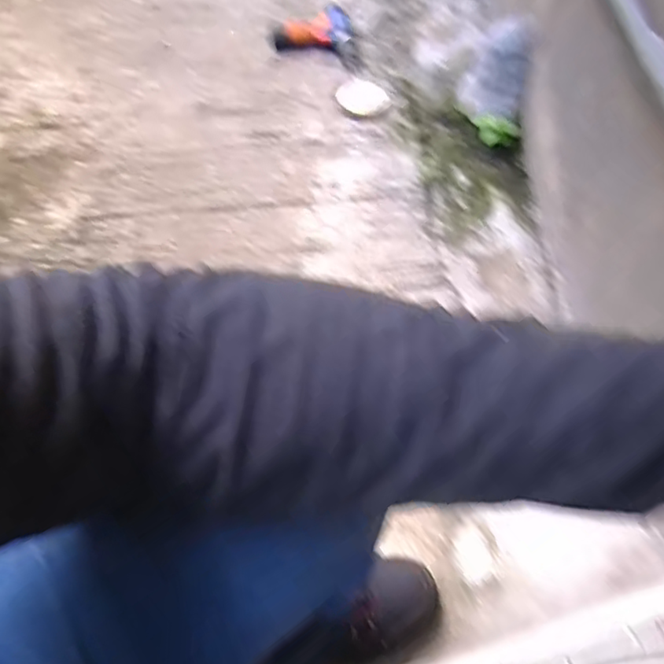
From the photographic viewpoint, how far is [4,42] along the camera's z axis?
1.606 meters

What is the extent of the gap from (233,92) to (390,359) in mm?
1423

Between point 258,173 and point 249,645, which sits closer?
point 249,645

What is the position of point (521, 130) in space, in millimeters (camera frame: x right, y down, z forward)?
(395, -420, 1281)

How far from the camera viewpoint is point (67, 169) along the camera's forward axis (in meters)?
1.385

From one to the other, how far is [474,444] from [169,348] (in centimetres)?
11.8

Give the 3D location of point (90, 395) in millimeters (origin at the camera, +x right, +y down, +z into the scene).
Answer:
(-79, 21, 200)

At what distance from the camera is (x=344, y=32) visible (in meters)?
1.548

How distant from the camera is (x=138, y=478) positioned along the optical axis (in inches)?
9.04

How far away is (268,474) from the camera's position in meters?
0.235

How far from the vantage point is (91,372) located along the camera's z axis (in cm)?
20.5

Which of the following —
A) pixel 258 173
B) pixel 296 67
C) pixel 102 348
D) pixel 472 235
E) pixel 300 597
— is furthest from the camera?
pixel 296 67

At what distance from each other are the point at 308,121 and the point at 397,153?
0.756 feet

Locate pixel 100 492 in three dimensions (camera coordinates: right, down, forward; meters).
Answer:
(-0.085, 0.058, 0.225)

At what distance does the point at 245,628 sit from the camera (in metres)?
0.318

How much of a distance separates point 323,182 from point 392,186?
14.5cm

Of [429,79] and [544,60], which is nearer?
[544,60]

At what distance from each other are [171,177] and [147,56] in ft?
1.584

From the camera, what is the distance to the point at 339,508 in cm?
25.3

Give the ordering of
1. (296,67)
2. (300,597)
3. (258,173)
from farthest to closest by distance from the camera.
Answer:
(296,67) → (258,173) → (300,597)

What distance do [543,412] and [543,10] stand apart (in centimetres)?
128.2

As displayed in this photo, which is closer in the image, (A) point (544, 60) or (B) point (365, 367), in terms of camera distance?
(B) point (365, 367)

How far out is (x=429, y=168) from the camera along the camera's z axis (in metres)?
1.305
